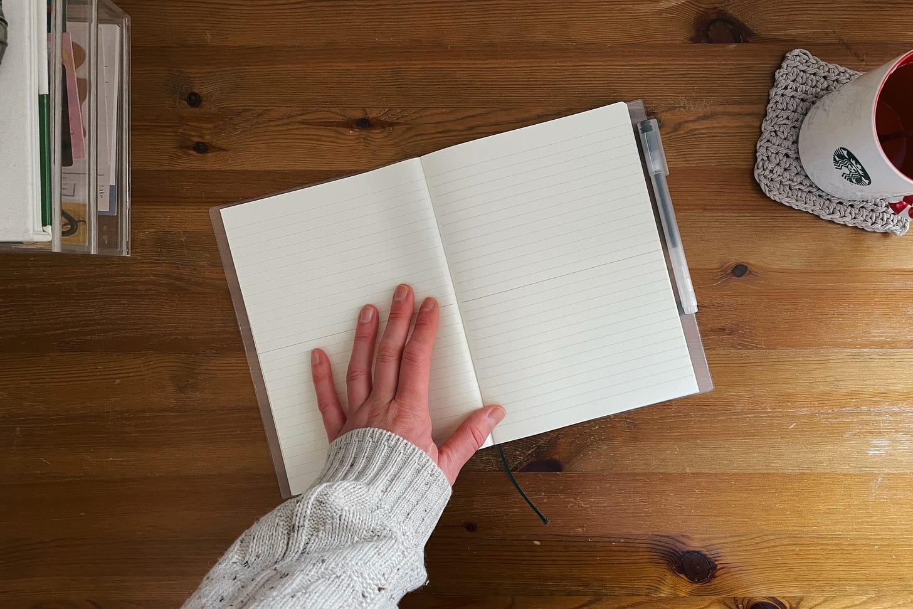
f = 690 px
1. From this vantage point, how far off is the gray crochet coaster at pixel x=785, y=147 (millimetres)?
around 477 mm
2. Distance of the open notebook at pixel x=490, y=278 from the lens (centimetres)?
around 47.9 cm
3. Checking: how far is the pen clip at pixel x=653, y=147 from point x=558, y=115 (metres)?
around 0.070 m
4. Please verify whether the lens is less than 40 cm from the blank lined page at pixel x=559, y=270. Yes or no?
no
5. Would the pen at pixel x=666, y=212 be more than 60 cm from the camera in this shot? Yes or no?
no
